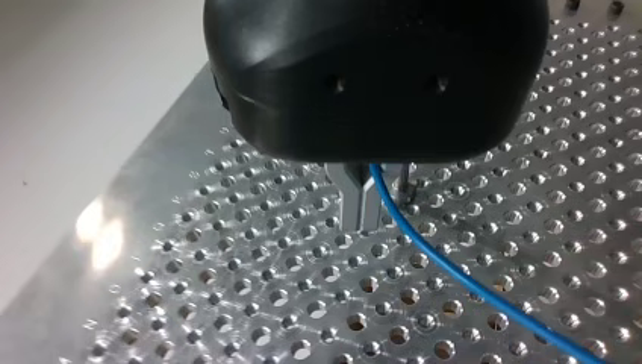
The spot at pixel <574, 264> appears at a camera distance of 22.4 centimeters.
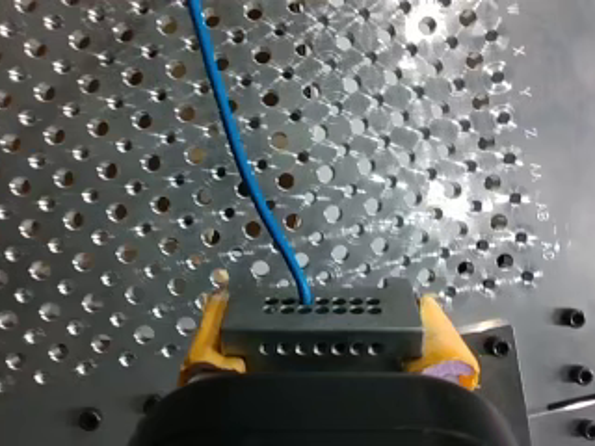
The spot at pixel <594, 181> appears at a camera distance of 27.8 centimeters.
